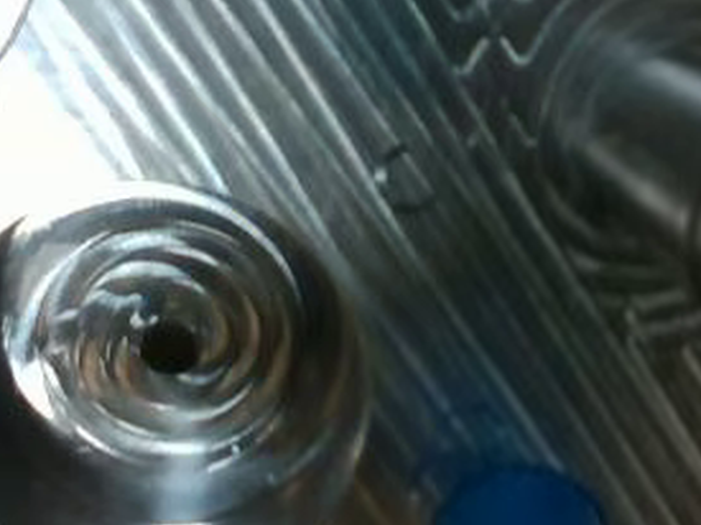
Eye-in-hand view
### What's the z-distance of the round pocket at (x=151, y=368) from the camera, in cm? Answer in JSON.
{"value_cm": 15.4}

### What is the distance between the camera and pixel (x=554, y=495), in cm? Answer in JSON.
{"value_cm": 14.5}

### Is pixel (x=398, y=82) out past 35 cm from the camera? Answer in JSON.
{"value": false}

### How far away does pixel (x=133, y=475) sit from the point where this was shot, in cm? Answer in JSON.
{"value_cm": 15.5}

### Say whether pixel (x=284, y=156) is located less than 26 cm from the camera that shot this. Answer in JSON.
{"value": true}

